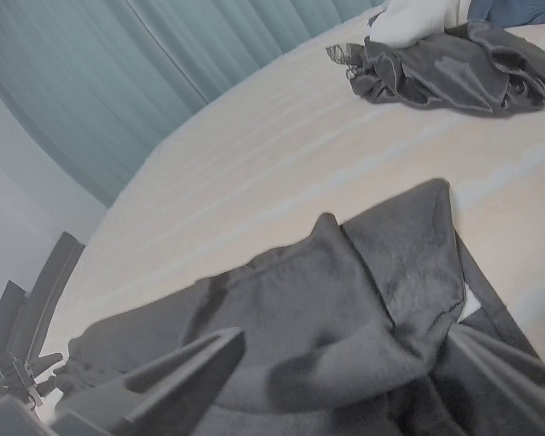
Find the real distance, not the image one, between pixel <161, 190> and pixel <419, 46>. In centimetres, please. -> 60.0 centimetres.
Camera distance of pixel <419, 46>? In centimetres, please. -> 19.1 centimetres.
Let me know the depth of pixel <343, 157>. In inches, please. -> 8.5 inches.
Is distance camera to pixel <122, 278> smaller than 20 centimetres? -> No.
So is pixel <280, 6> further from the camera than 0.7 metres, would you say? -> Yes.
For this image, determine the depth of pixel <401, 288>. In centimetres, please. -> 10.7 centimetres.
